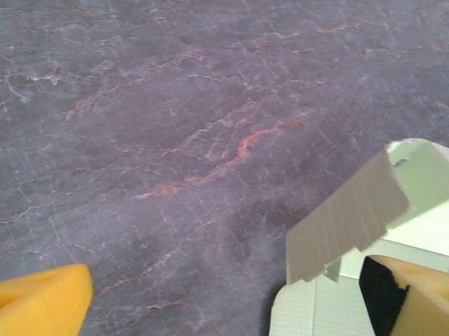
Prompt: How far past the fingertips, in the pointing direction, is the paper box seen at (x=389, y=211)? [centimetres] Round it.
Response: 4 centimetres

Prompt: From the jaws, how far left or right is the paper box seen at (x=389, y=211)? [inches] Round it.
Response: 3 inches right

